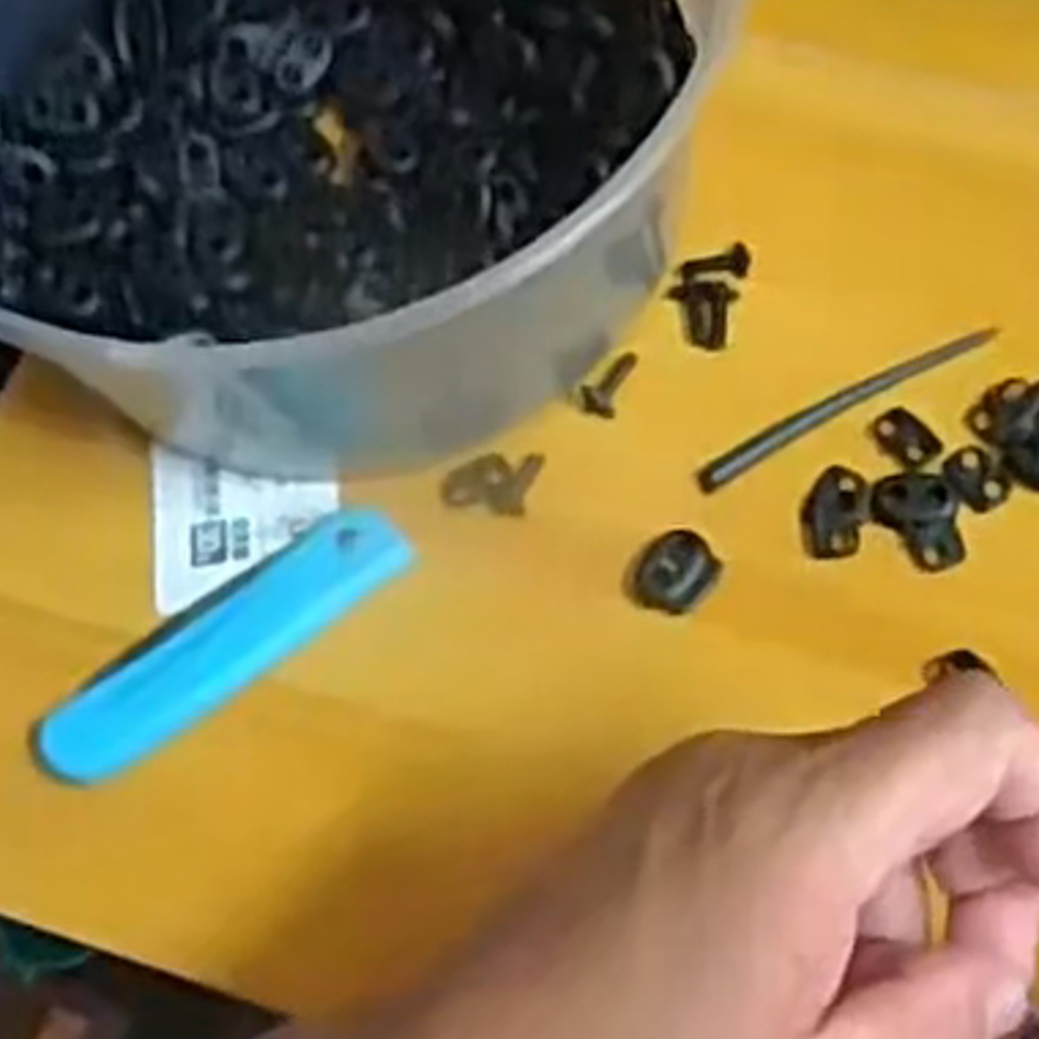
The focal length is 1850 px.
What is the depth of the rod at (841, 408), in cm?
48.3
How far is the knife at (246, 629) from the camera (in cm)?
46.1
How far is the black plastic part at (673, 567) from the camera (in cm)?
46.1
